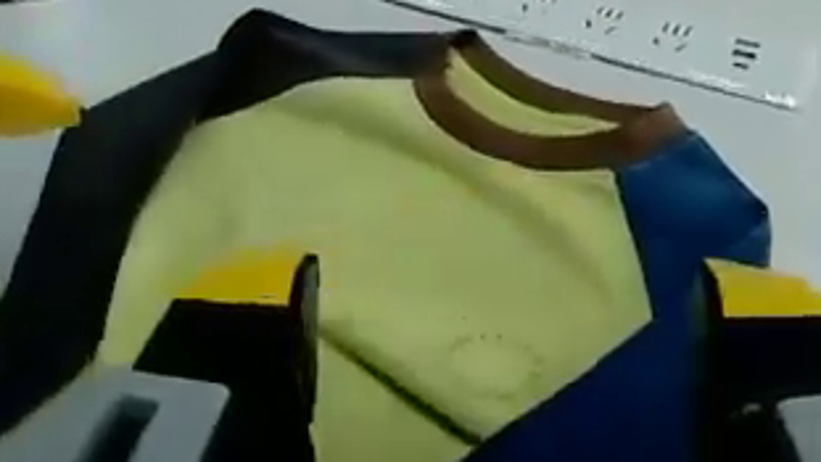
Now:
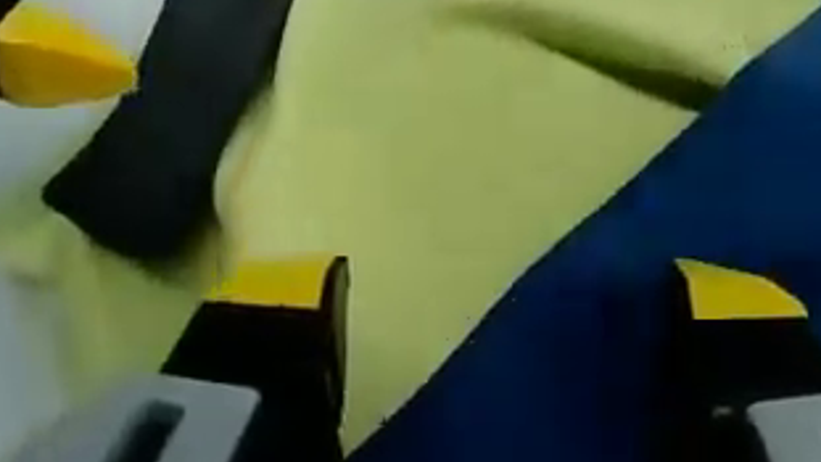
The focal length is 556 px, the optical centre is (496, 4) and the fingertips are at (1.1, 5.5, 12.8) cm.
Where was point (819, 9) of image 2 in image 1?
[641, 329]
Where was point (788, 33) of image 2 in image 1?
[600, 360]
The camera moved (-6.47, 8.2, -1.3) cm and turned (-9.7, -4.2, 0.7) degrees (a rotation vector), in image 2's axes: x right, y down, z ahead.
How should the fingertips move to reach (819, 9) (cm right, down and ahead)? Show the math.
Same point in image 1: (641, 329)
Lens distortion: too large to triangulate
Depth ≈ 18.2 cm
Right of the camera ≈ 12.0 cm
Down from the camera ≈ 0.2 cm
From the fingertips = (right, down, depth) - fingertips = (12.0, 0.2, 18.2) - (1.1, 5.5, 12.8) = (10.9, -5.3, 5.4) cm
Between the fingers? no
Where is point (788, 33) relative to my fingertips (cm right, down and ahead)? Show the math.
Same point in image 1: (600, 360)
Lens distortion: too large to triangulate
Depth ≈ 17.2 cm
Right of the camera ≈ 10.0 cm
Down from the camera ≈ 1.0 cm
From the fingertips = (right, down, depth) - fingertips = (10.0, 1.0, 17.2) - (1.1, 5.5, 12.8) = (8.9, -4.5, 4.4) cm
Between the fingers? no
